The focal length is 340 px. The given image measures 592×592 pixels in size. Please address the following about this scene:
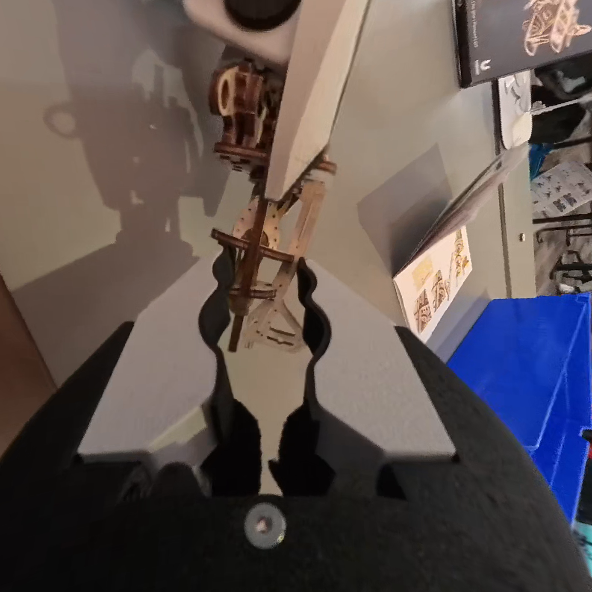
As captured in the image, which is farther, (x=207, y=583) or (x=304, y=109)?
(x=304, y=109)

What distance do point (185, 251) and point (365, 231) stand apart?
0.531ft

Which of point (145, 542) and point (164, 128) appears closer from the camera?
point (145, 542)

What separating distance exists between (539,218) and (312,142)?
7.640 feet

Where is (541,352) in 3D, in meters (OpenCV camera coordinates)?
(0.247, 0.057, 0.371)

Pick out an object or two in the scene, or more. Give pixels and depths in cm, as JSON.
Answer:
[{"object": "open booklet", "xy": [433, 287], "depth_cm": 36.8}, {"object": "blue bin", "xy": [527, 367], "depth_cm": 35.8}]

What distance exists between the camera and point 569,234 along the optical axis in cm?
448.9

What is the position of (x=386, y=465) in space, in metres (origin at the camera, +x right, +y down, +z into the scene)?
(0.016, 0.031, 0.065)

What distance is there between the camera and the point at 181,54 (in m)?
0.162

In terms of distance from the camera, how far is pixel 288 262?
126mm

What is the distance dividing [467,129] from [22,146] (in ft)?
1.498

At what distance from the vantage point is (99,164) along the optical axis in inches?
5.48

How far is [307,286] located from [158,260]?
8.0 centimetres

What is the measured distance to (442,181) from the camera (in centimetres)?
38.3

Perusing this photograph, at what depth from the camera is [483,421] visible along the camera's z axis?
7.2cm

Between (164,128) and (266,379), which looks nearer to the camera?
(164,128)

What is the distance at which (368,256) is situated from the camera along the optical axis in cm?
28.8

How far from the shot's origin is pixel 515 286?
595mm
